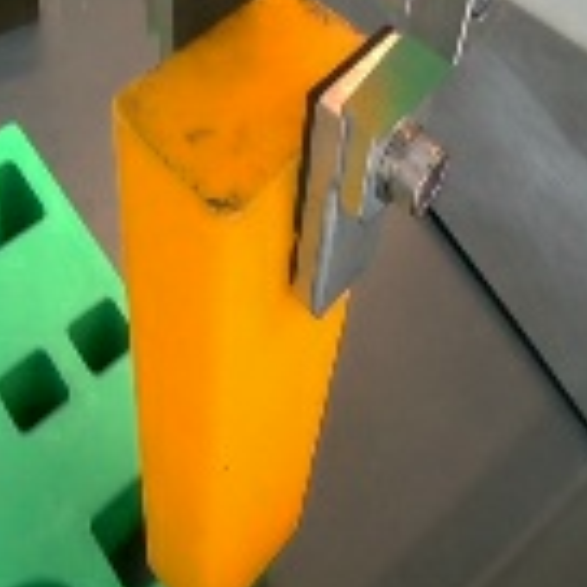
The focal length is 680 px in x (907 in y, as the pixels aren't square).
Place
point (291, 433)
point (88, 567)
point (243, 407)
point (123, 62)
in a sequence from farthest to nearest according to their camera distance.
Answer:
point (123, 62) → point (88, 567) → point (291, 433) → point (243, 407)

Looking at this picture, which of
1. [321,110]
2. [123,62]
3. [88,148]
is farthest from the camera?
[123,62]

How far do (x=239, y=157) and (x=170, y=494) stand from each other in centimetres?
9.4

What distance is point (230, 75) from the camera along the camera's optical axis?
133 mm

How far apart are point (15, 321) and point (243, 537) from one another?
169 mm

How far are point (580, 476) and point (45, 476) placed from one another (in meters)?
0.298

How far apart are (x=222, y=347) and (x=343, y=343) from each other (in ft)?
0.904

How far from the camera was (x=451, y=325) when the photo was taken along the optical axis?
17.05 inches

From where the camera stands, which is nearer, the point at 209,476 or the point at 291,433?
the point at 209,476

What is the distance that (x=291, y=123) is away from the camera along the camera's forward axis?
0.425 feet

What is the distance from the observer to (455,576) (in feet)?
1.180

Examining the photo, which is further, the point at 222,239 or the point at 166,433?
the point at 166,433

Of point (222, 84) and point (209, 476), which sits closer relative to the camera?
point (222, 84)

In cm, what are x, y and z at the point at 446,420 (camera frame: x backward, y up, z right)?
(-40.1, -5.6, 8.8)

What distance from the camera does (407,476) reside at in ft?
1.244

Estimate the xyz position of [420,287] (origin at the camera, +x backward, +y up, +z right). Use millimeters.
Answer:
(-443, 3, 80)

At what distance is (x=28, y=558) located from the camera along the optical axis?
10.58 inches

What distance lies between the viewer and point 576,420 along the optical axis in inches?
16.55

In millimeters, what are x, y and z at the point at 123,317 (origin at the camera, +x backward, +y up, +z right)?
(-337, -9, -87)

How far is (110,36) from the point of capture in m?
0.490

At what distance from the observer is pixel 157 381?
0.162 metres

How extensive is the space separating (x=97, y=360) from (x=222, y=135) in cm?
25.5

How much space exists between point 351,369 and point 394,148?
11.61 inches
